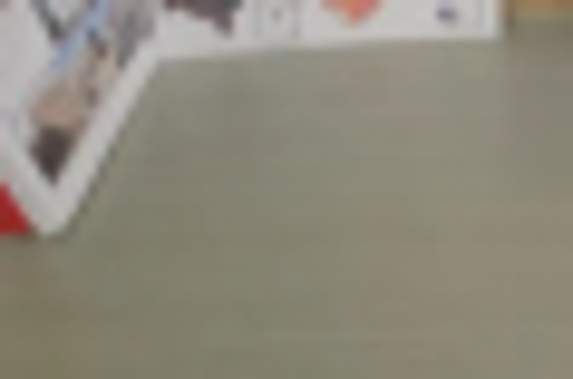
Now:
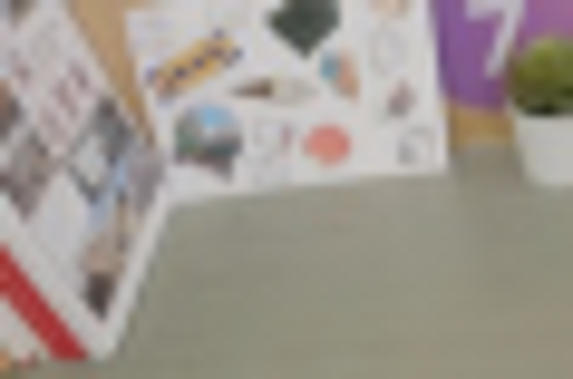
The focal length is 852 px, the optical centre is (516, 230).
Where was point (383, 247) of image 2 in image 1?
[415, 118]
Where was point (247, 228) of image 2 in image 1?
[247, 92]
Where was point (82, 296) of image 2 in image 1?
[30, 153]
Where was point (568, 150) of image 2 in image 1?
out of view
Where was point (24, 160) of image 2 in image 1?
out of view
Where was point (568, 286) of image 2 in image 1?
out of view
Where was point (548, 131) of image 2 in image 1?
out of view
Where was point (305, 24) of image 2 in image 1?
out of view
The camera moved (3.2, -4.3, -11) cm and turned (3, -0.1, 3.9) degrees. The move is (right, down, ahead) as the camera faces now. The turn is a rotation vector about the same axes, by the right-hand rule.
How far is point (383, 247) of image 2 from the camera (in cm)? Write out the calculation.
Same point in image 1: (415, 118)
Lens distortion: small
Without the rotation = (415, 118) rotated by (-3, 0.1, -3.9) degrees = (411, 170)
Parallax in y = 170 - 247 = -77 px
Pixels from centre = 170 - 230 = -60 px
Depth = (focal length · move down - pixels from centre · move ahead) / parallax = (852 · (-4.3) - (-60) · (-11)) / (-77) = (-3663.6 - 660) / (-77) = -4323.6 / (-77) = 56.2 cm
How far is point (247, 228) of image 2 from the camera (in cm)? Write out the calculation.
Same point in image 1: (247, 92)
Lens distortion: too large to triangulate
Depth by eye ≈ 57.7 cm
